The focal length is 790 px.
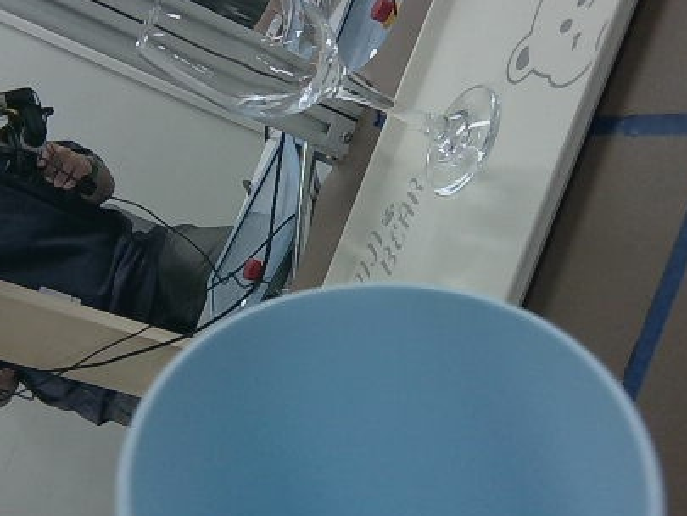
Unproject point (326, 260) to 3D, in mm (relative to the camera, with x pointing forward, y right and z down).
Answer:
(613, -13, 2)

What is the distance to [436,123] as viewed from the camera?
1.528 ft

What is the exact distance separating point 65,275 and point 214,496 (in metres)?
1.506

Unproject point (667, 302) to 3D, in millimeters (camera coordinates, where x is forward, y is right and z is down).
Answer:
(297, 120, 17)

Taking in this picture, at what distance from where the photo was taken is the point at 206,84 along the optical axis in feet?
1.359

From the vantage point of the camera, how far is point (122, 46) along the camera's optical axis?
57.6 cm

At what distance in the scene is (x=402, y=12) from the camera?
0.649 metres

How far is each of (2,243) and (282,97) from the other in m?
1.312

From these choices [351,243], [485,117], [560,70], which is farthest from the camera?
[351,243]

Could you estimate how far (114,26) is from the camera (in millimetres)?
568

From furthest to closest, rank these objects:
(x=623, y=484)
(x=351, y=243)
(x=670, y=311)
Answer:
(x=351, y=243), (x=670, y=311), (x=623, y=484)

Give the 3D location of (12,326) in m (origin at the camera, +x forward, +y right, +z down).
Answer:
(1.172, -0.493, 0.102)

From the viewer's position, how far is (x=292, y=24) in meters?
0.404

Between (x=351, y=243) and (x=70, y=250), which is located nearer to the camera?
(x=351, y=243)

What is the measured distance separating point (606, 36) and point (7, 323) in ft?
3.410

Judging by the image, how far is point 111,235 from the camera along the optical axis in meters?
1.631

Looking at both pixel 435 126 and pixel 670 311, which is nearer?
pixel 670 311

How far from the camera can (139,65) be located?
587 mm

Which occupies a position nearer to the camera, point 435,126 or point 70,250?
point 435,126

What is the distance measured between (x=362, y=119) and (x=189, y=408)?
0.489m

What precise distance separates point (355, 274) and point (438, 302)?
0.374 m

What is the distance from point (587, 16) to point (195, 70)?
0.204 metres

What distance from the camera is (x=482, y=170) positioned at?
1.458 ft
